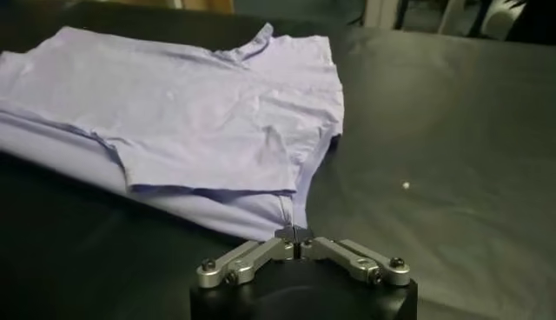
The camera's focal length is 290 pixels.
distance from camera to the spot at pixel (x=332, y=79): 403 mm
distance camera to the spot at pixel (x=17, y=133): 321 mm
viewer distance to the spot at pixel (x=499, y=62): 448 mm
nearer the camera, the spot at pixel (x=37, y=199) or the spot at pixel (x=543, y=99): the spot at pixel (x=37, y=199)
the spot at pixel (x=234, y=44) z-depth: 500 mm
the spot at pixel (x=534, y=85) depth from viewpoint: 404 mm
